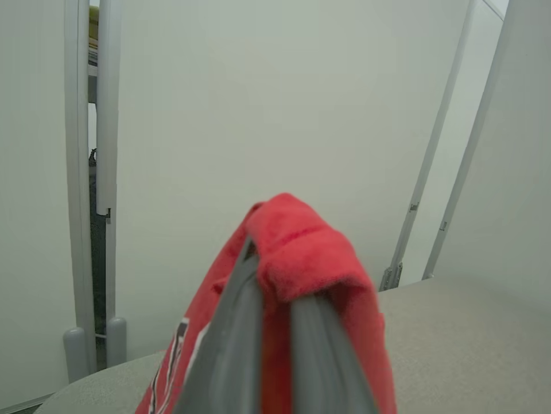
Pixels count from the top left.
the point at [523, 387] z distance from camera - 42.7cm
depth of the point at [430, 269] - 109.0cm
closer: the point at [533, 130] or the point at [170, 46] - The point at [170, 46]
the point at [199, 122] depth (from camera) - 56.5cm
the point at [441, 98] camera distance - 95.3cm
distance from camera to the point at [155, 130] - 52.8cm
